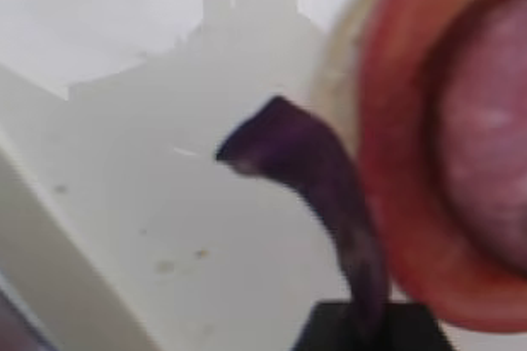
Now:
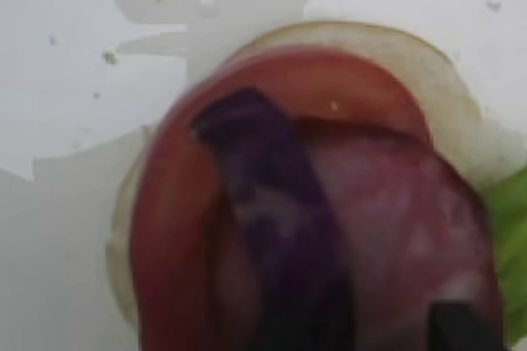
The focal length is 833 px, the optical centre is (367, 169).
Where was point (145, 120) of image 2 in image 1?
out of view
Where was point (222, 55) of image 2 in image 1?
out of view
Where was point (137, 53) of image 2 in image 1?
out of view
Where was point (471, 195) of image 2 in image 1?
out of view
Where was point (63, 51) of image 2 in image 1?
out of view
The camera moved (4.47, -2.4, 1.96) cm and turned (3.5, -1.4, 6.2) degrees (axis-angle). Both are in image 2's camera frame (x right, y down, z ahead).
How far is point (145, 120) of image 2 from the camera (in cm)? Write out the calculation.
Match in image 1: out of view, so can't triangulate
Depth: about 17.3 cm
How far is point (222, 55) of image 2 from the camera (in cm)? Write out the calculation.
Match in image 1: out of view, so can't triangulate
Depth: about 17.3 cm
